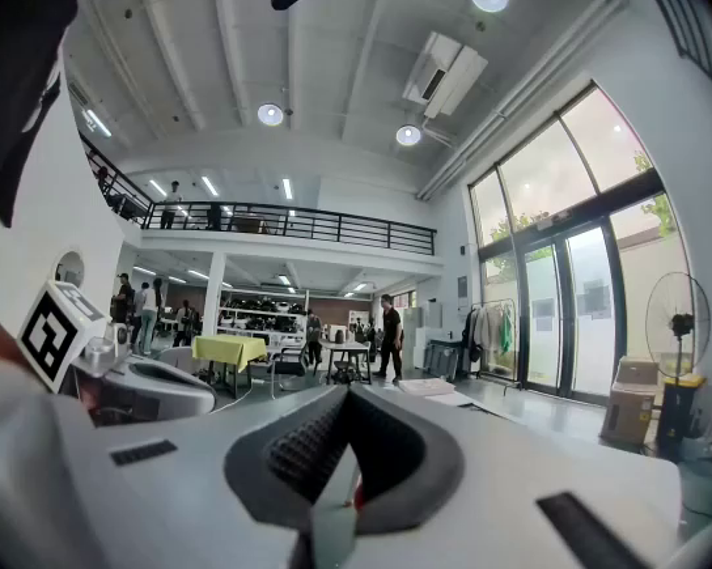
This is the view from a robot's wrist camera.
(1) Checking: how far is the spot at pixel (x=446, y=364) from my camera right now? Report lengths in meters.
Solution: Estimated at 3.674 meters.
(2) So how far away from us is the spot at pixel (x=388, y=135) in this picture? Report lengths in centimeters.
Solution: Around 457.6 centimeters.
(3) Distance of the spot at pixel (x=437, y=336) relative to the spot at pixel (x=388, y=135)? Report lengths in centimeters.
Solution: roughly 546.1 centimeters
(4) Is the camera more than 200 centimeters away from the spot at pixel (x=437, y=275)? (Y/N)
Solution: Y
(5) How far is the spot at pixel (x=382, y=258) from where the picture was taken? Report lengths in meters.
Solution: 4.603 meters.
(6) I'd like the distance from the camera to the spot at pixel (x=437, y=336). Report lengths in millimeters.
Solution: Looks like 4638 millimeters.
